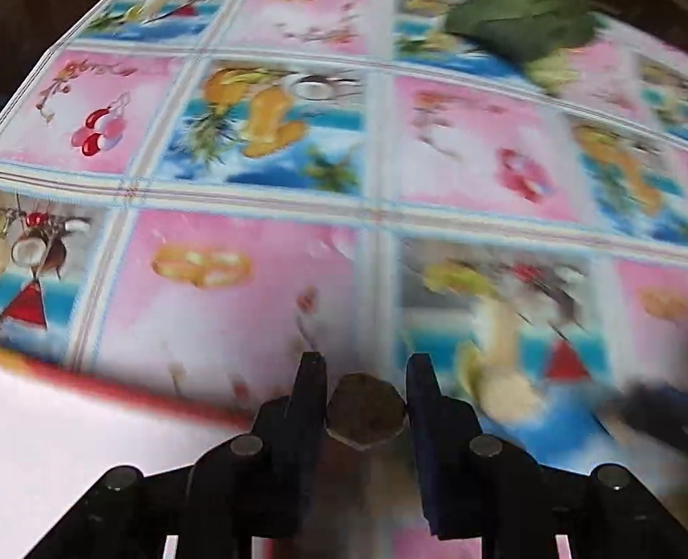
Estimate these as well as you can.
Comparing how far the spot at column 409, row 202 and the spot at column 370, row 491 are from the camera, the nearer is the spot at column 370, row 491.
Between the spot at column 80, row 489 and the spot at column 274, row 256, the distance is 15.0 centimetres.
The camera sees the spot at column 233, row 334 at a depth of 19.4 centimetres.
